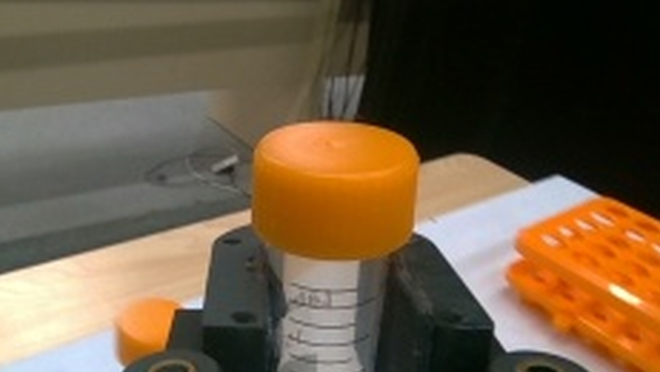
Prompt: Quick check: width of the orange cap at pixel column 335, row 170?
Response: 0.023m

Prompt: Give me the depth of the orange cap at pixel column 335, row 170.
Response: 0.084m

